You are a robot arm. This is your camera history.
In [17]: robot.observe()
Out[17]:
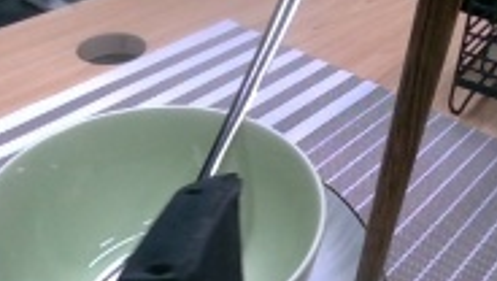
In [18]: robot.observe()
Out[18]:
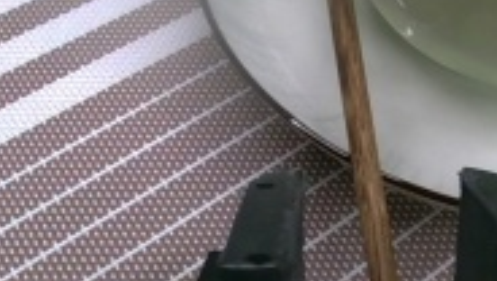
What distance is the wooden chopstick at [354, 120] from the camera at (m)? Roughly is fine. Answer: 0.11 m.
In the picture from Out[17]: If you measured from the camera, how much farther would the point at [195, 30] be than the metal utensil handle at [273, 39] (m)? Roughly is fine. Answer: 0.22 m.
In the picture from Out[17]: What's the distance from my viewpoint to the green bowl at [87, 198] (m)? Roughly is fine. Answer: 0.25 m.
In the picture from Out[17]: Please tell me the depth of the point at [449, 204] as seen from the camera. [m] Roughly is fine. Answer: 0.31 m.
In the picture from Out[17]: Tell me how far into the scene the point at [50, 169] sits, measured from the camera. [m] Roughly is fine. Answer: 0.24 m.
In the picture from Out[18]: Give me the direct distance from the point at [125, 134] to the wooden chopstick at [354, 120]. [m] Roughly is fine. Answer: 0.08 m.
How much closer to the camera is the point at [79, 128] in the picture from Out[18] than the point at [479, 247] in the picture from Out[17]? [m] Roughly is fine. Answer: 0.11 m.
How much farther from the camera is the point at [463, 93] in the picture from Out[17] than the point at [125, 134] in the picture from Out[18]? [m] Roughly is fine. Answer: 0.23 m.
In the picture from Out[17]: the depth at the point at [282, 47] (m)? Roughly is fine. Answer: 0.46 m.
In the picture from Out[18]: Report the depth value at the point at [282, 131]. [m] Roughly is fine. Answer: 0.17 m.
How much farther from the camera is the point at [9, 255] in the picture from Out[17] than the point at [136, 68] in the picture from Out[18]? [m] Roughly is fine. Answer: 0.03 m.
